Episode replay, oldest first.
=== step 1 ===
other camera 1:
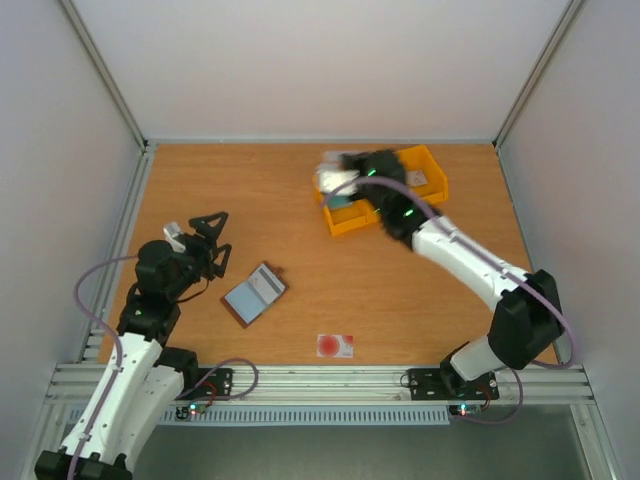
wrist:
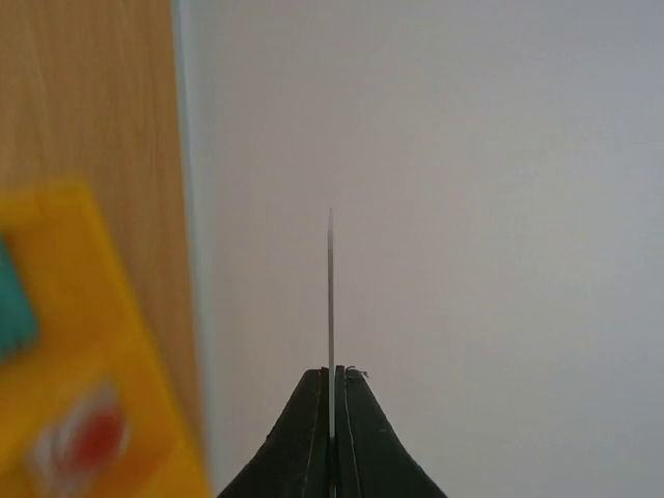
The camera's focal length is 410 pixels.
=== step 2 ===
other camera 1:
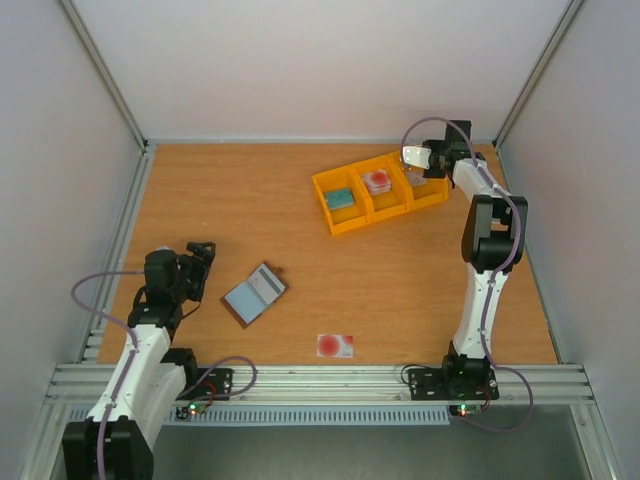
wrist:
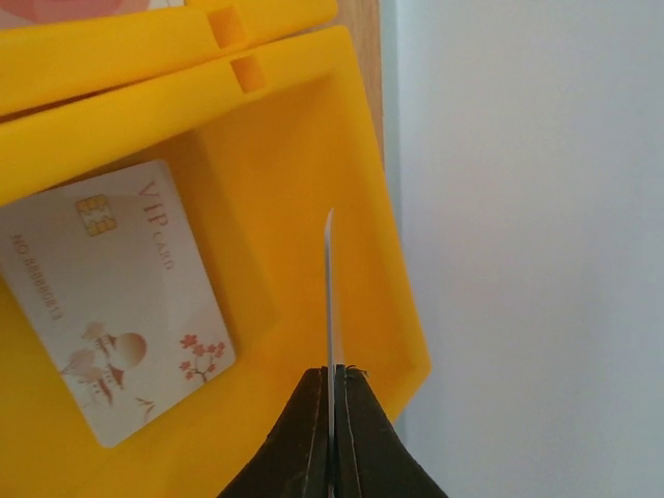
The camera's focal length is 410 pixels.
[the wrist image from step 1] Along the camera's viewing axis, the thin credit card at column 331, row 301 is 0.460 m out.
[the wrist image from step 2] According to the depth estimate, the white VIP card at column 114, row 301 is 0.131 m from the camera.
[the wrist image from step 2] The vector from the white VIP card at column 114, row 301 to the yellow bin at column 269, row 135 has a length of 0.073 m.
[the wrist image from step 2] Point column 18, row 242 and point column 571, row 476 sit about 0.285 m from each other.
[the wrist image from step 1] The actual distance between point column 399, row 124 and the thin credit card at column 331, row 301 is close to 0.204 m.
